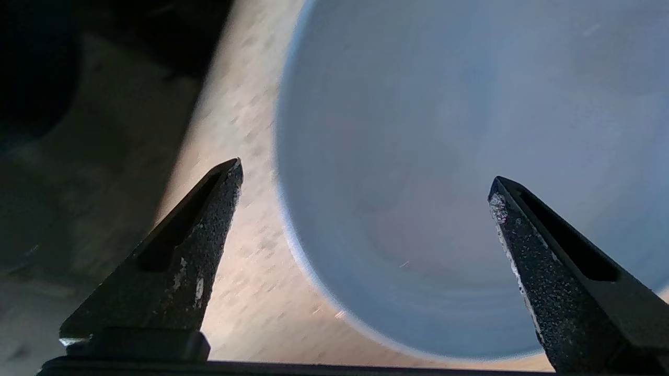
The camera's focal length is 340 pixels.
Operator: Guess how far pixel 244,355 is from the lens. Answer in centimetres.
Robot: 16.4
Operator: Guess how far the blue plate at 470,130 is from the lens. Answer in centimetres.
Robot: 15.2
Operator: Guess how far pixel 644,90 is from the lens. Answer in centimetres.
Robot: 15.6
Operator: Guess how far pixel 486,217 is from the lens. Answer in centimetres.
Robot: 16.9
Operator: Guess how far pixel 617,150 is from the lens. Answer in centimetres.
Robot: 16.5
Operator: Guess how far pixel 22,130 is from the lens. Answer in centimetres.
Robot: 11.7
